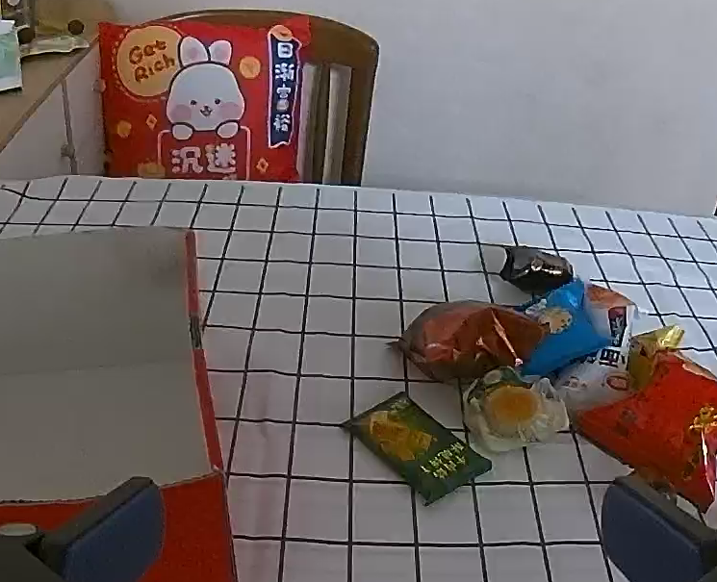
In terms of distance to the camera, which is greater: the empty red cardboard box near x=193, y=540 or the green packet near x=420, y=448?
green packet
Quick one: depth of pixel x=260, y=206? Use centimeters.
69.1
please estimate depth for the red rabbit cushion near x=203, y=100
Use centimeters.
112.8
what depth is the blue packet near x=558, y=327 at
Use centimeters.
49.8
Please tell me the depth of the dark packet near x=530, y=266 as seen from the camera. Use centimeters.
58.3
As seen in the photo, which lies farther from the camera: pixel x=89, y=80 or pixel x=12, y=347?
pixel x=89, y=80
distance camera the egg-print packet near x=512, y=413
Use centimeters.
44.8
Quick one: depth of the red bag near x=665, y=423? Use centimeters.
42.4
